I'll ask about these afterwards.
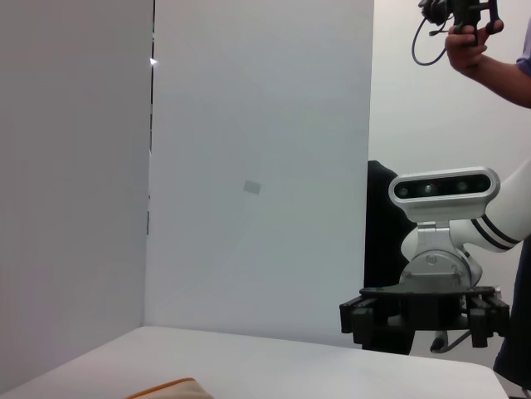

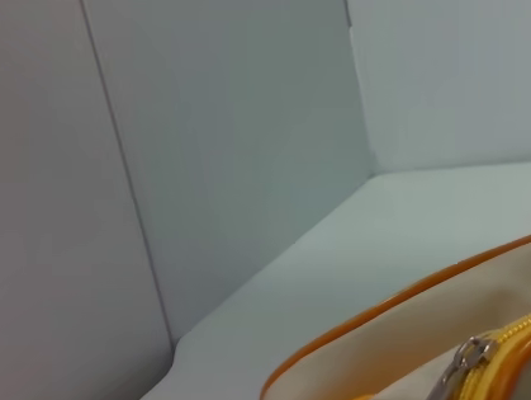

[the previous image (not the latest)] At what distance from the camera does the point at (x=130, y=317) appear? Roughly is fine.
Depth: 0.92 m.
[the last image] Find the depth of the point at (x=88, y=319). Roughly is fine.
Roughly 0.51 m.
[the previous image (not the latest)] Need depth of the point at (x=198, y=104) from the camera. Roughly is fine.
About 0.94 m from the camera.
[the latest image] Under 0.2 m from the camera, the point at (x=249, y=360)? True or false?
false
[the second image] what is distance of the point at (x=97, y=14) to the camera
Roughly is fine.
About 0.52 m.
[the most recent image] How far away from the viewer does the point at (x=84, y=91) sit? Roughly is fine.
That's 0.51 m.
